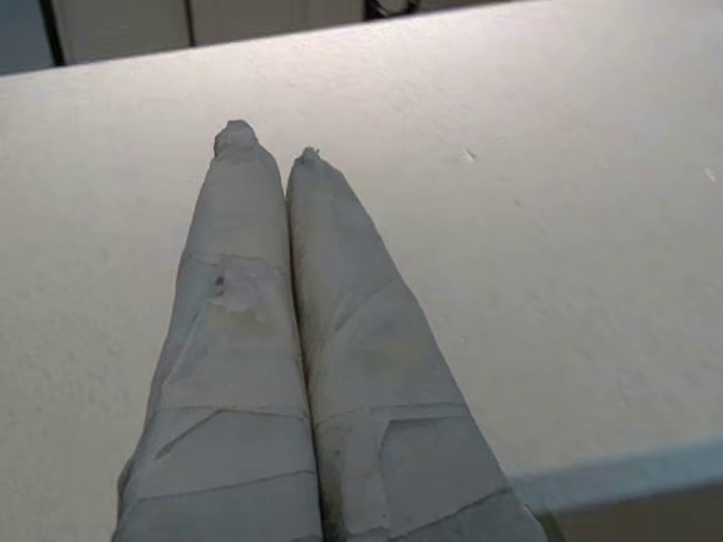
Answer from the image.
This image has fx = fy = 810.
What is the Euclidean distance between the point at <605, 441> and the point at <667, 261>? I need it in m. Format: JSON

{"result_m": 0.169}

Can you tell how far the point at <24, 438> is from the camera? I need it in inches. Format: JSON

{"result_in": 17.6}

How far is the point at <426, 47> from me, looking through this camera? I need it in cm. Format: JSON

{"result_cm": 85.3}

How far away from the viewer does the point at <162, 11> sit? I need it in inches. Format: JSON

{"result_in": 79.5}

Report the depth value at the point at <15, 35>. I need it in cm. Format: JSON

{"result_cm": 186.8}

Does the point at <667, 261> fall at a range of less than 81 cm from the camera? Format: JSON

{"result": true}

